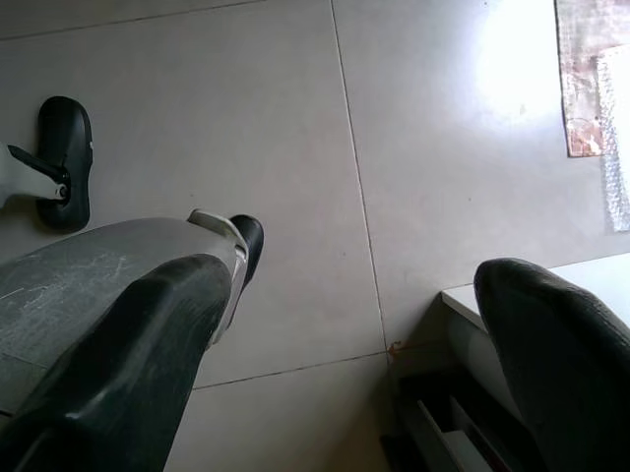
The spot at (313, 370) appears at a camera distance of 701 mm.
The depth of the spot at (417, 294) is 692 mm.
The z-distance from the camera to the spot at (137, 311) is 66 mm.
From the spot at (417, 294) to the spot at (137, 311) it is 667 mm.
